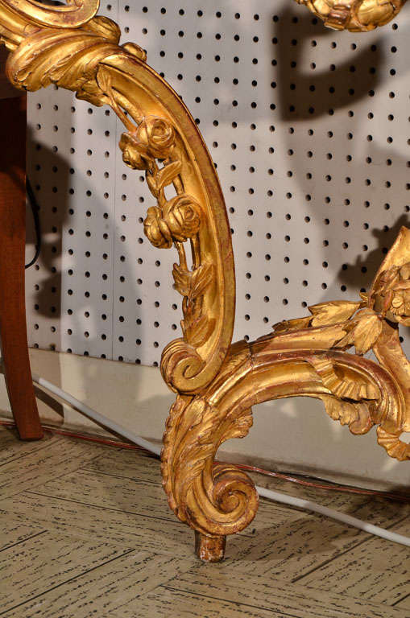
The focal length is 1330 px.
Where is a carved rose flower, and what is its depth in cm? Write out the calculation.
Pixel: (173, 222)
Edge pixels: (147, 237), (199, 206)
Size in the image = √((199 - 147)² + (237 - 206)²) = 61 px
Real size ≈ 5.6 cm
Distance from the camera = focal length · real size / size in the image = 1330 · 5.6 / 61 = 122.1 cm
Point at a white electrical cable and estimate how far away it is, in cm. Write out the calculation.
Pixel: (97, 417)
Edge pixels: (32, 376), (159, 454)
Size in the image = √((159 - 32)² + (454 - 376)²) = 149 px
Real size ≈ 18.8 cm
Distance from the camera = focal length · real size / size in the image = 1330 · 18.8 / 149 = 167.8 cm
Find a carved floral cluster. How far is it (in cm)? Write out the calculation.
Pixel: (171, 217)
Edge pixels: (145, 117), (205, 341)
Size in the image = √((205 - 145)² + (341 - 117)²) = 232 px
Real size ≈ 21.5 cm
Distance from the camera = focal length · real size / size in the image = 1330 · 21.5 / 232 = 123.3 cm
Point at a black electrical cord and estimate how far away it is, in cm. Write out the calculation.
Pixel: (35, 221)
Edge pixels: (27, 178), (35, 263)
Size in the image = √((35 - 27)² + (263 - 178)²) = 85 px
Real size ≈ 11.1 cm
Distance from the camera = focal length · real size / size in the image = 1330 · 11.1 / 85 = 173.7 cm
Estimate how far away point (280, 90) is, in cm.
154.0
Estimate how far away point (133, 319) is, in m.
1.681
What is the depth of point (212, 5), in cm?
156.7
